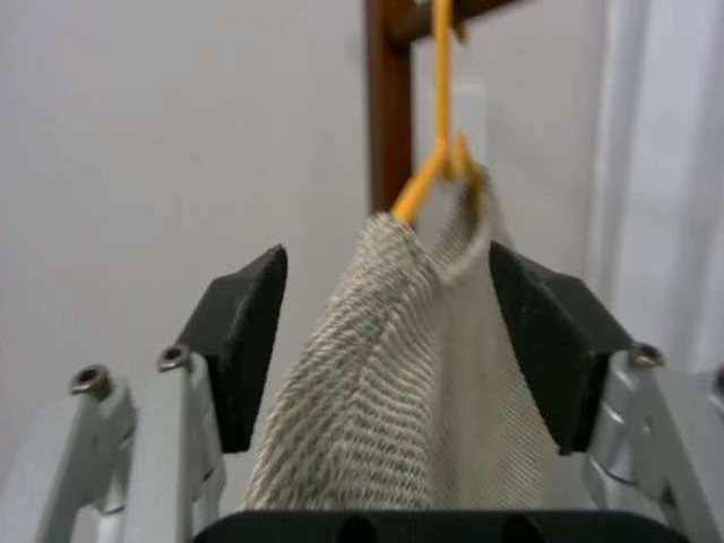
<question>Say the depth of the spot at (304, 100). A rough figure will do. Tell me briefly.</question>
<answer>Maybe 454 mm.</answer>
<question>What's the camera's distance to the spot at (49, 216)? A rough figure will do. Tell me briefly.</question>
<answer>It's about 424 mm away.</answer>
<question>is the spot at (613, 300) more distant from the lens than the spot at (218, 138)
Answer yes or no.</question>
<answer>yes</answer>
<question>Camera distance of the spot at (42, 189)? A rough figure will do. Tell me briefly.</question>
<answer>Close to 414 mm.</answer>
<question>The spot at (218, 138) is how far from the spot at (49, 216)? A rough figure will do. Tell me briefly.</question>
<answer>It's about 207 mm.</answer>
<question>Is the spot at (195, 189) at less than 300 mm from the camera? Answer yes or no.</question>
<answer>no</answer>
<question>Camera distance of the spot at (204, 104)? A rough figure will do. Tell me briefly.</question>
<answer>About 431 mm.</answer>
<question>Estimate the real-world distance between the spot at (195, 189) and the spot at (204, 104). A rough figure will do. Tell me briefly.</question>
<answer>Best guess: 76 mm.</answer>
